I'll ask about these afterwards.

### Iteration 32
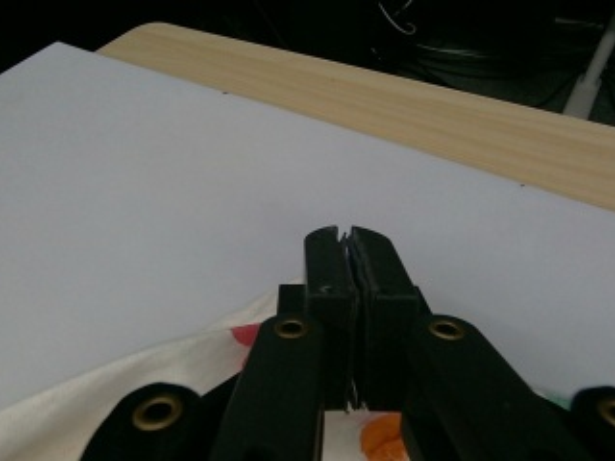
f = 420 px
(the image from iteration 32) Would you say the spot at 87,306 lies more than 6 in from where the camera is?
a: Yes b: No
a

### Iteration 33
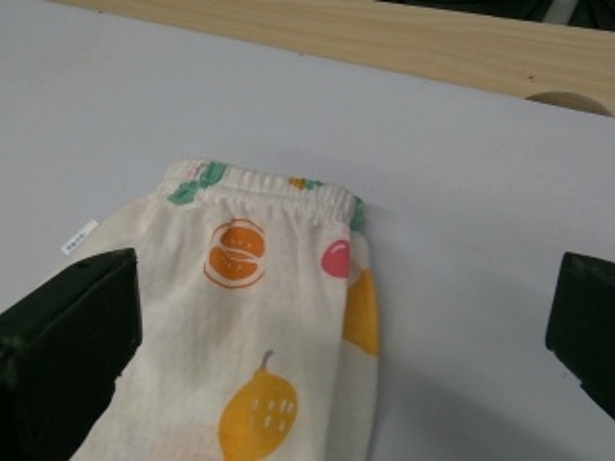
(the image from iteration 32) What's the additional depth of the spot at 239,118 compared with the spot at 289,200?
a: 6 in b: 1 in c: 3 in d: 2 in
d
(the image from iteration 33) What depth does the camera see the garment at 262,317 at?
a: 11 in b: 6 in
b

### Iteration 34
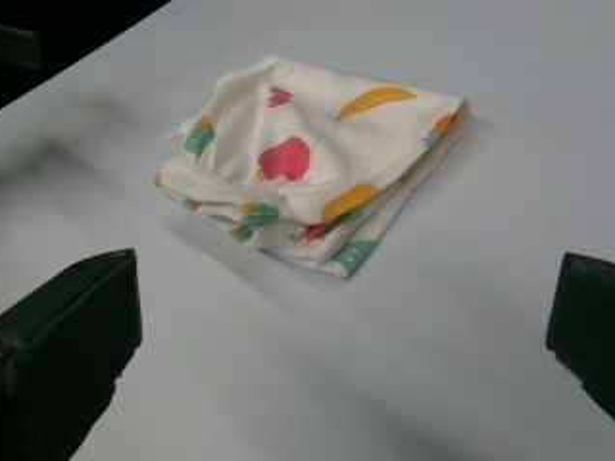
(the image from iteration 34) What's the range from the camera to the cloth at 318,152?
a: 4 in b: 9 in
b
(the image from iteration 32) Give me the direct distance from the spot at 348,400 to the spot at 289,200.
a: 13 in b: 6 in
b
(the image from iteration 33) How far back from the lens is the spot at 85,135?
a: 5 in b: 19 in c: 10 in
c
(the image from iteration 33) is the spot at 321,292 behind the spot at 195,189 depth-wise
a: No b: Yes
a
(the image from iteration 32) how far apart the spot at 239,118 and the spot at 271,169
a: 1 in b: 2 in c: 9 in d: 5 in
b
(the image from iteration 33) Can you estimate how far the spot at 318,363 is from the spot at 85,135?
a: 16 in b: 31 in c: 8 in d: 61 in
c
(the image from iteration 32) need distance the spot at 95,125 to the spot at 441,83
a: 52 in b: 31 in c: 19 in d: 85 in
a
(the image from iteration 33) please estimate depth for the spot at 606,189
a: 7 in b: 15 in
a
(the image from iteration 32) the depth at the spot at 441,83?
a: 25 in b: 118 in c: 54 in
c
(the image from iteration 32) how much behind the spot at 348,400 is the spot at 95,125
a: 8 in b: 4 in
a
